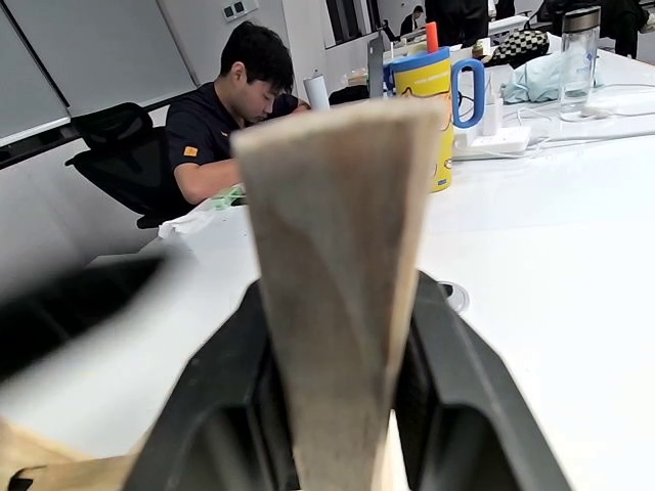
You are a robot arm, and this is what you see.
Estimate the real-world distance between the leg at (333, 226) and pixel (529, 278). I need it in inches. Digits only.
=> 13.3
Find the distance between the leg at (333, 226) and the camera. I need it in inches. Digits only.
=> 2.1
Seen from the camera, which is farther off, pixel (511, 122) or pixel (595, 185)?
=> pixel (511, 122)
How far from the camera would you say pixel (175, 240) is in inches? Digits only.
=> 26.5
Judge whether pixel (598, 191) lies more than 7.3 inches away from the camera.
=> yes
